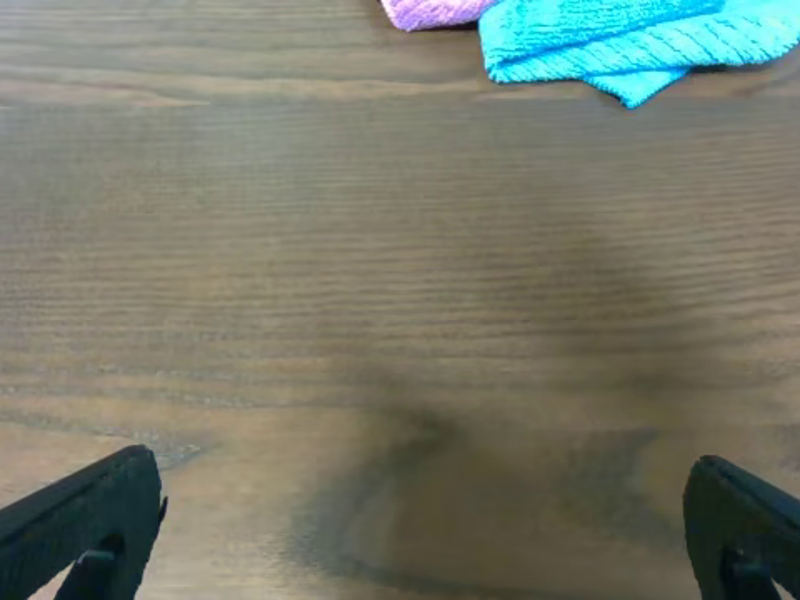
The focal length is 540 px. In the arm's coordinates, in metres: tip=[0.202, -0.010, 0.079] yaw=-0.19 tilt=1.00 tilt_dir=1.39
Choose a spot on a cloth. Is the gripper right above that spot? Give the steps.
Cloth: pixel (629, 50)
Going straight down, the gripper lands at: (422, 563)
Error right in the image ≈ 0.107 m
Error up in the image ≈ 0.237 m
Image right, in the arm's axes = (cos(yaw), sin(yaw)) = (cos(-0.19), sin(-0.19)) = (0.982, -0.189)
Image up, in the arm's axes = (-sin(yaw), cos(yaw)) = (0.189, 0.982)
Move = error right × image right + error up × image up = 0.107 × (0.982, -0.189) + 0.237 × (0.189, 0.982) = (0.150, 0.213) m
New position = tip + move = (0.202, -0.010) + (0.150, 0.213) = (0.352, 0.203) m
Length of the move = √(0.150² + 0.213²) = 0.261 m
Lined up (within 0.02 m)? 0.261 ≥ 0.02, so no
